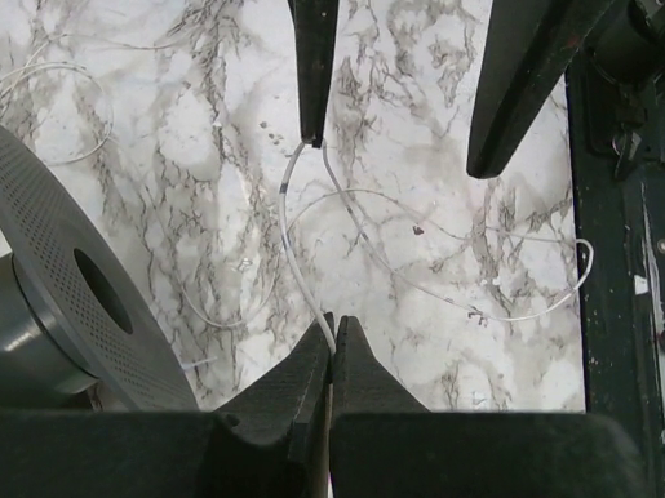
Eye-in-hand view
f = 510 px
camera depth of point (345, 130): 43.5 cm
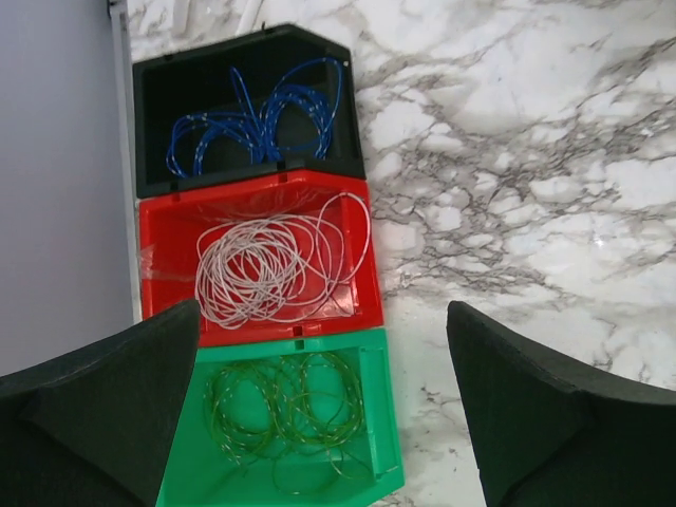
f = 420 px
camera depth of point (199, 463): 32.1 cm
